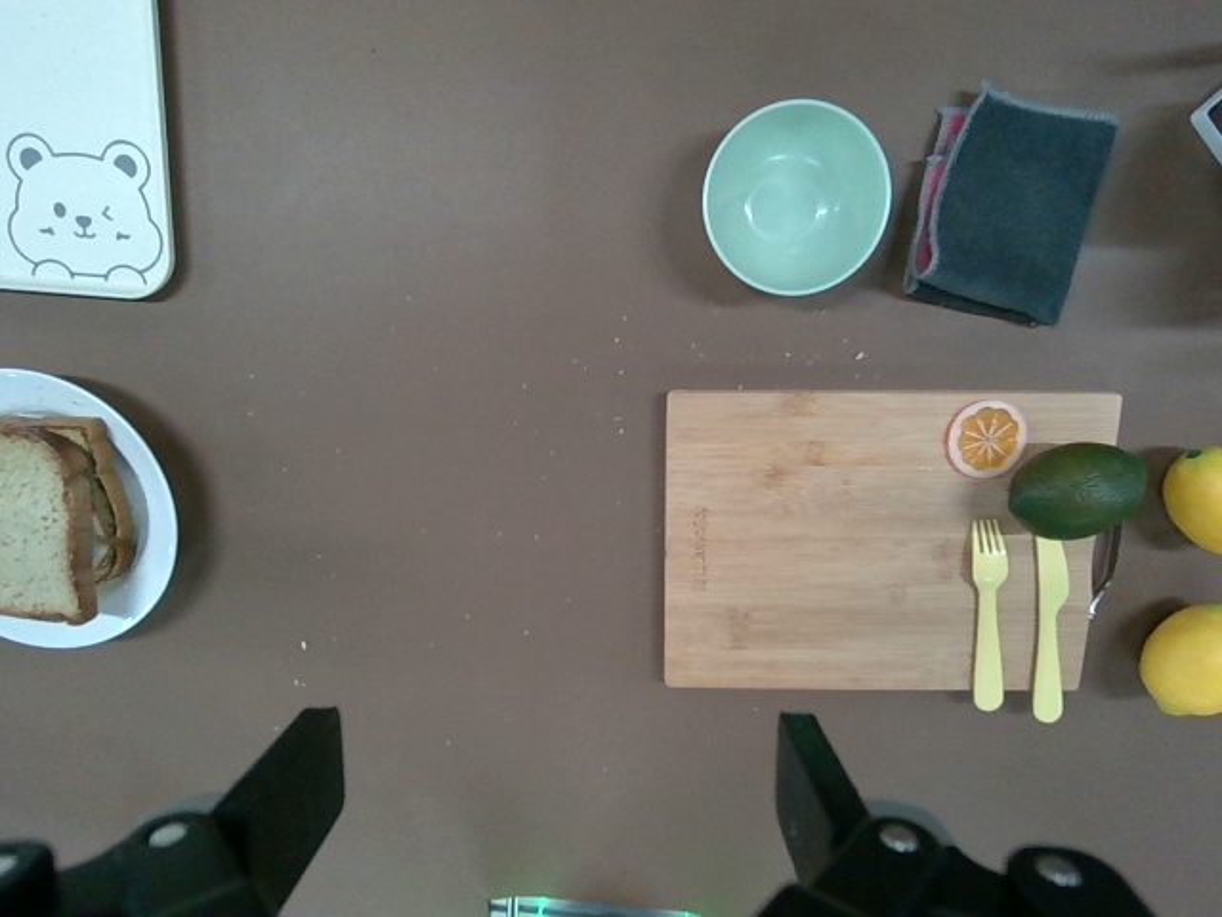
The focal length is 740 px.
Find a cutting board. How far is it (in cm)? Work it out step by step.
Location: (839, 537)
Endpoints: (890, 688), (892, 392)
Size in the image = sqrt((892 - 890)**2 + (688 - 392)**2) = 296 px
Physical size ~ 23.6 cm
Depth = focal length * physical size / size in the image = 740 * 23.6 / 296 = 59.0 cm
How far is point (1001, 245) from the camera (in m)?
0.50
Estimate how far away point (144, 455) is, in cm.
55.2
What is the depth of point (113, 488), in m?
0.56
